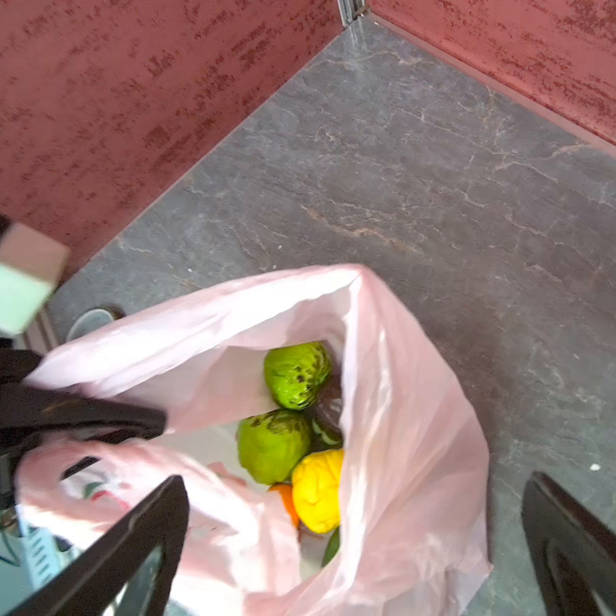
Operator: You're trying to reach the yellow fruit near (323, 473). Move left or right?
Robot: Left.
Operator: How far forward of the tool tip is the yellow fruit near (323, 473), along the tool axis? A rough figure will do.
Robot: 10 cm.
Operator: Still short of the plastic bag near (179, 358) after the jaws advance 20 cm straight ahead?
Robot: No.
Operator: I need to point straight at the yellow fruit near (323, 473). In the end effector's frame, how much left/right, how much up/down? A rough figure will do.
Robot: Left: 2 cm, down: 13 cm.
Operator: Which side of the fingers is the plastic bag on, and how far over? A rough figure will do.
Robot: Left: 8 cm.
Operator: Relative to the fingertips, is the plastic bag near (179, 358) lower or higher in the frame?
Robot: Higher.
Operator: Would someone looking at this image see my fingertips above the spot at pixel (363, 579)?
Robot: Yes.
